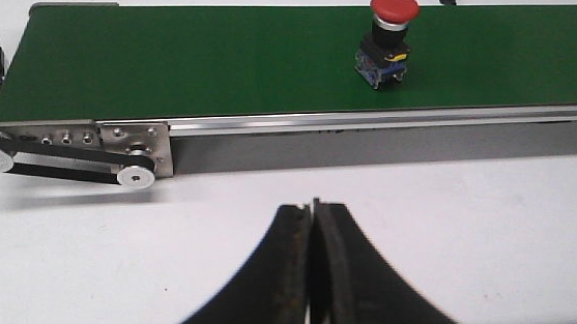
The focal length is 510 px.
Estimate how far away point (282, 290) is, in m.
0.080
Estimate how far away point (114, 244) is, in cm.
38.9
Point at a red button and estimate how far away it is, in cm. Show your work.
Pixel: (395, 6)
Edges: (372, 7), (419, 7)
Apparent span = 419 - 372 = 47 px
Physical span ≈ 3.6 cm
Distance = focal length * physical span / apparent span = 510 * 3.6 / 47 = 39.1 cm
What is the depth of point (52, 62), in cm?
42.2
